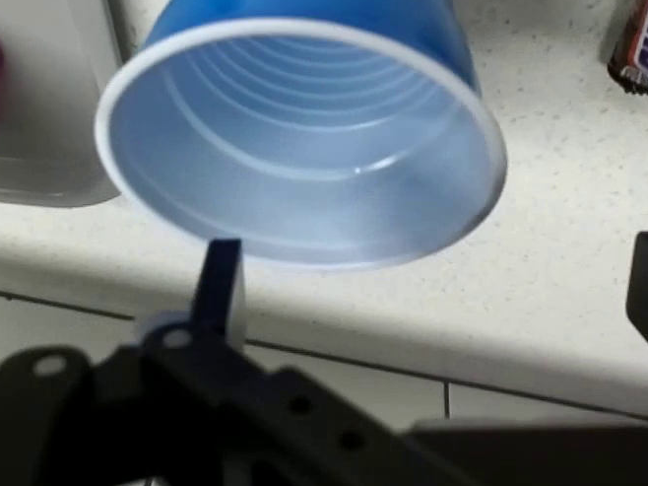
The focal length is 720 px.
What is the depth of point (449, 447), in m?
0.090
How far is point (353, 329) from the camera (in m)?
0.493
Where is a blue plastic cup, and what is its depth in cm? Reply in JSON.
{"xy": [297, 133], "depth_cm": 21.9}
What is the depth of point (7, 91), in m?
0.324
